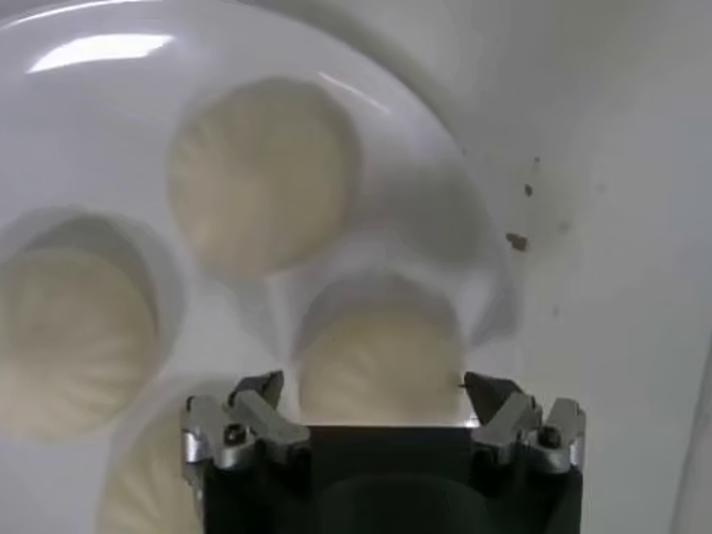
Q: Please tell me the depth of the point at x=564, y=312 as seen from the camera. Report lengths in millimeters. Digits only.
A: 278
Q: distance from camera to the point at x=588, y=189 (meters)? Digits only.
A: 0.27
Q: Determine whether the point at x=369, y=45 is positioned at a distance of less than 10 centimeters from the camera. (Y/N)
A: N.
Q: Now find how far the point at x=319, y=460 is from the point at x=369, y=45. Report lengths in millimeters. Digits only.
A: 197
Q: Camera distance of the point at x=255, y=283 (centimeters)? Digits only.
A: 23
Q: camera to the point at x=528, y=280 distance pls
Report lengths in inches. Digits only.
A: 11
